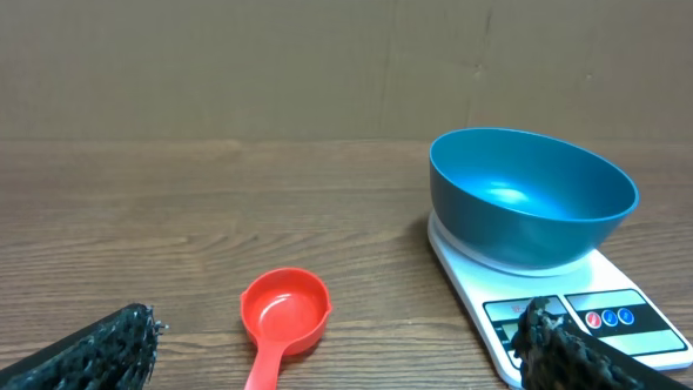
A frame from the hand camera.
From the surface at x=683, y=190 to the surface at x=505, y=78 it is 11 inches.
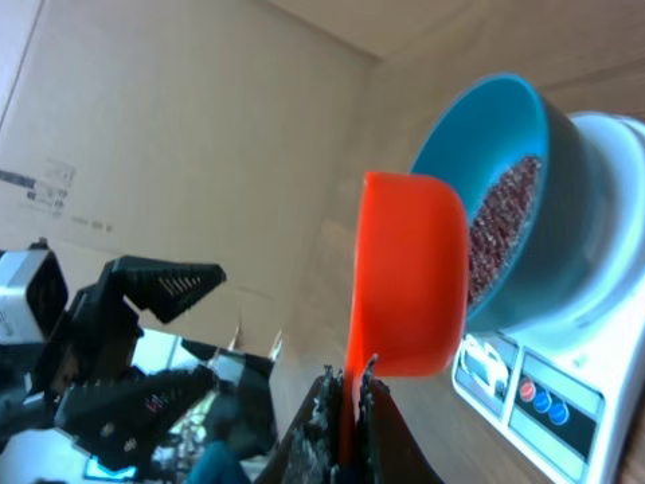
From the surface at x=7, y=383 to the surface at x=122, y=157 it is 30 inches.
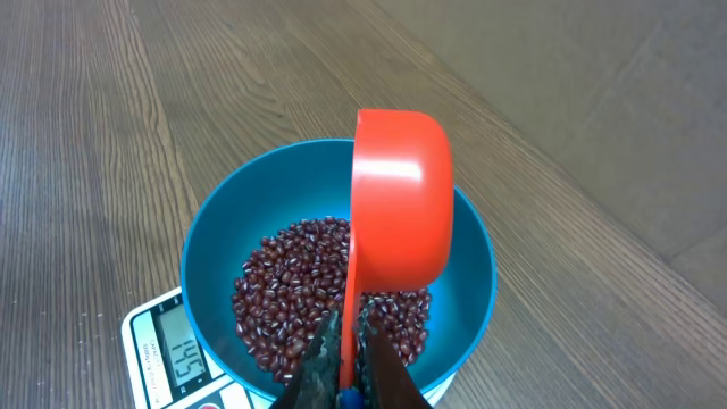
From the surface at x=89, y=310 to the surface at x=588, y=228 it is 17 inches.
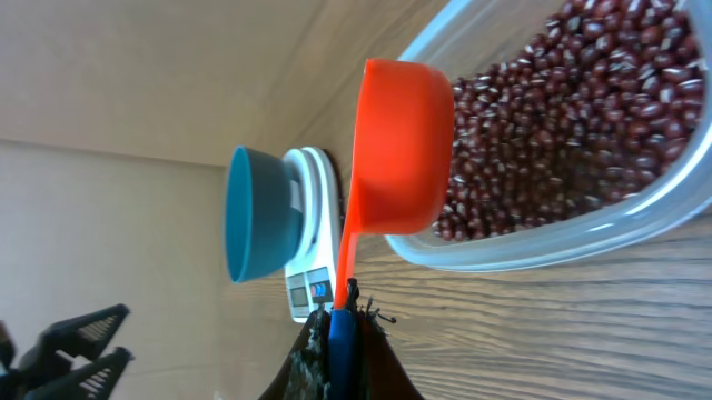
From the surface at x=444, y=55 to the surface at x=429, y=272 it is 6 inches.
